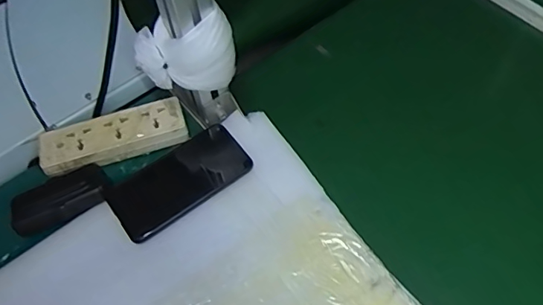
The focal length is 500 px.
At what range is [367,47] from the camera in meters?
0.704

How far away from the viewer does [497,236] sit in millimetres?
707

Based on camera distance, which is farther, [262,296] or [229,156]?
[229,156]

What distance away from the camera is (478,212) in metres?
0.720

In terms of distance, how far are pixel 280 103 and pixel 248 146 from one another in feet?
0.274

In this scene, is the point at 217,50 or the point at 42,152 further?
the point at 42,152

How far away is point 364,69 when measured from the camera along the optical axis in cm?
70.3

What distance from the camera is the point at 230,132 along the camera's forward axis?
59.5cm

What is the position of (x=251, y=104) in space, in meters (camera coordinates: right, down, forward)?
(-0.024, -0.058, 0.597)

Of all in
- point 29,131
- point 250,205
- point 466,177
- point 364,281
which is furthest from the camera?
point 466,177

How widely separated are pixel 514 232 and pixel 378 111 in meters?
0.259

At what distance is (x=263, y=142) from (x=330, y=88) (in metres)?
0.154

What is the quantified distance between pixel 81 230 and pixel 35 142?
131 mm

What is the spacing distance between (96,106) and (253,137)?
200 mm

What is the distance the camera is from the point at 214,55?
1.653 feet

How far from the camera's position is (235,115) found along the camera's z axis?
601mm

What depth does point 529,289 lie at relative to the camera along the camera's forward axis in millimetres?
687

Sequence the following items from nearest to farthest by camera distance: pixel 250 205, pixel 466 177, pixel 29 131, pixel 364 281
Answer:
1. pixel 364 281
2. pixel 250 205
3. pixel 29 131
4. pixel 466 177

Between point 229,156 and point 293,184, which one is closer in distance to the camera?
point 293,184

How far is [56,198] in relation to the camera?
55.0 cm

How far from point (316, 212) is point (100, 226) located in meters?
0.238

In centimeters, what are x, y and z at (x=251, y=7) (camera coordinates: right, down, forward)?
(-3.0, -21.8, 74.8)

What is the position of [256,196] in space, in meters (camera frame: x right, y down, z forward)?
(-0.017, 0.048, 0.552)
